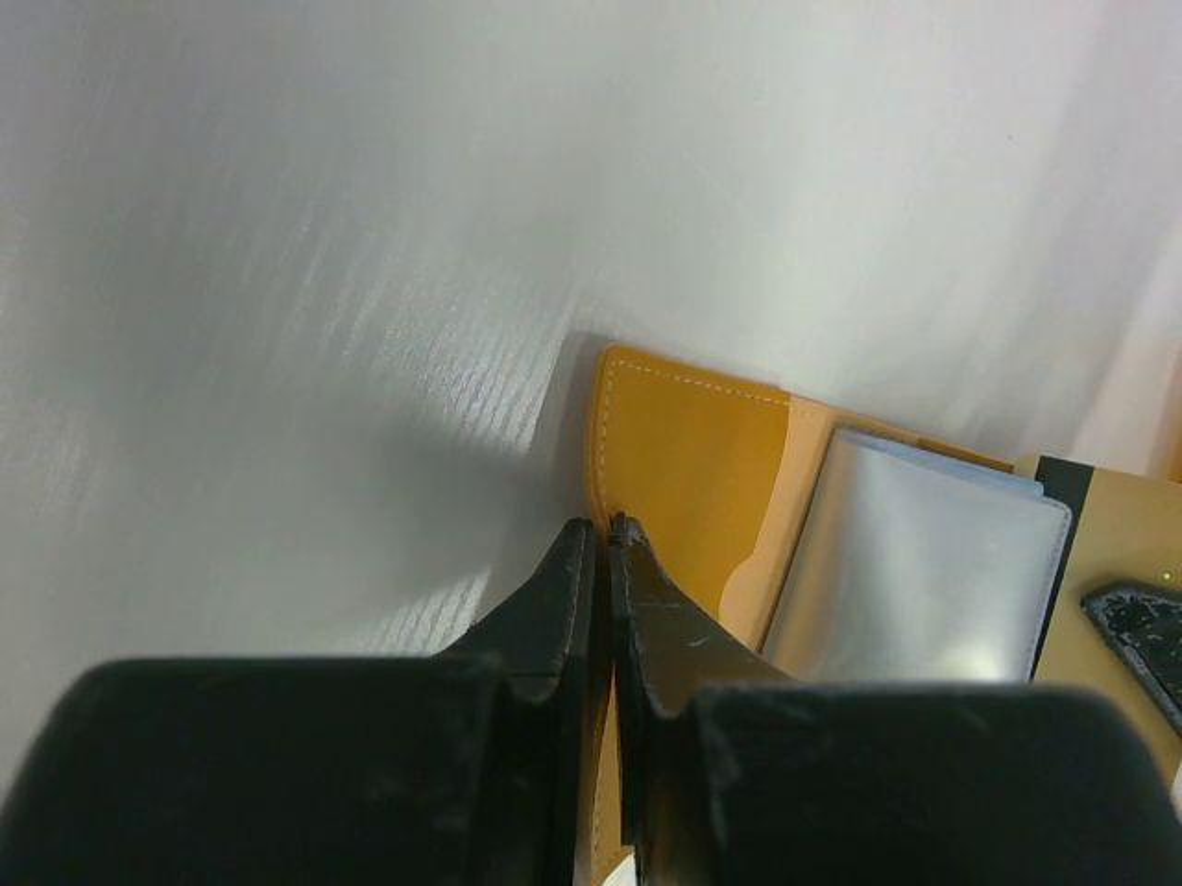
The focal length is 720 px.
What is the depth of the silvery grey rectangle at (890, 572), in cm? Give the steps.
Actual size ≈ 7.1 cm
Edge pixels: (799, 546), (1044, 616)
Size in pixels = sqrt((1044 - 799)^2 + (616 - 546)^2) = 255 px
Depth = focal length * actual size / size in pixels = 720 * 7.1 / 255 = 20.0 cm
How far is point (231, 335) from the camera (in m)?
0.118
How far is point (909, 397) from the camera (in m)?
0.200
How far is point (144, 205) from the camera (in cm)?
10.9
